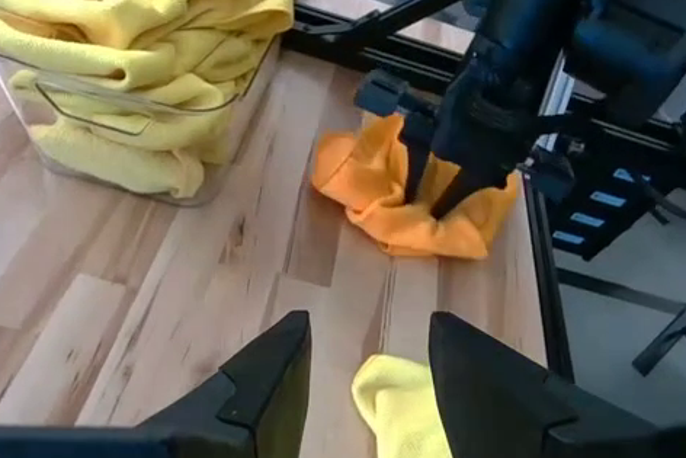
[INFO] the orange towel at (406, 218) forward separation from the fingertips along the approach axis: 11.5 in
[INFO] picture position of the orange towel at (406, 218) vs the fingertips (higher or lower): higher
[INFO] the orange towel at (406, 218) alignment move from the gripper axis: 2.0 in right and 2.1 in down
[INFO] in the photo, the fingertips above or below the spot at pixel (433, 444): above
